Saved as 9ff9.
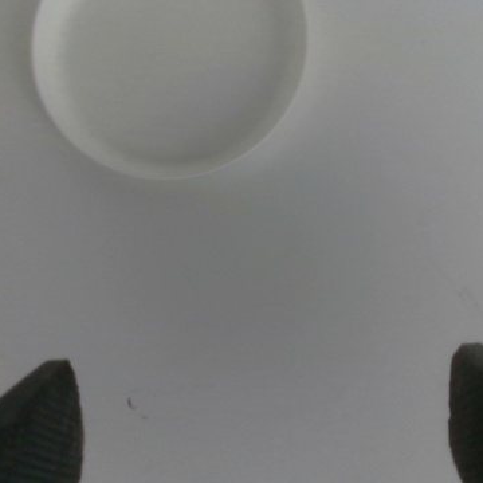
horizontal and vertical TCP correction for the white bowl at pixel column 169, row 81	60 mm left; 26 mm up.
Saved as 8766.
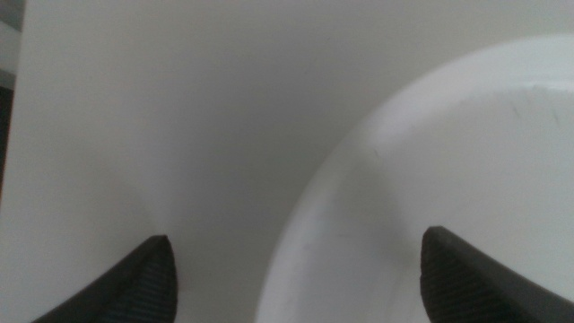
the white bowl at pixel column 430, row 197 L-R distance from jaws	48 mm right.
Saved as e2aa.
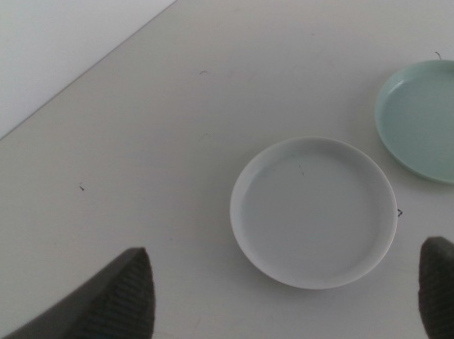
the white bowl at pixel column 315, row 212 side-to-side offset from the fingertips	44 mm right.
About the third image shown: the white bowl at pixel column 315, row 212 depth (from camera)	515 mm.
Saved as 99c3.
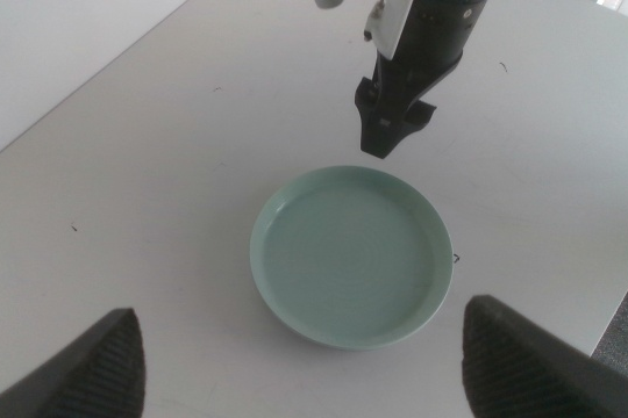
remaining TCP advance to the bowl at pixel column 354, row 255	362 mm.
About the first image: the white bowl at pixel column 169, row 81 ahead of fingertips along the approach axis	327 mm.
